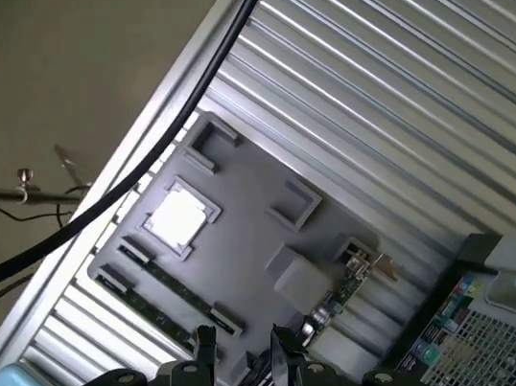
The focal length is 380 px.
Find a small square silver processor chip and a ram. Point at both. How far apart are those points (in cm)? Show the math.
Small square silver processor chip: at (175, 217), depth: about 36.2 cm
Ram: at (179, 289), depth: about 36.4 cm
Gap across the image: about 6.9 cm
Depth gap = 36.4 - 36.2 = 0.2 cm
Distance = sqrt(gap across the image^2 + depth gap^2) = sqrt(6.9^2 + 0.2^2) = 6.9 cm
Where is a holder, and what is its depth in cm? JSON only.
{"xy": [246, 252], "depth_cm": 37.2}
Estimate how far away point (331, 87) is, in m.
0.375
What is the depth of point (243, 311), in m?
0.371
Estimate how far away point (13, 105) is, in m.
1.283
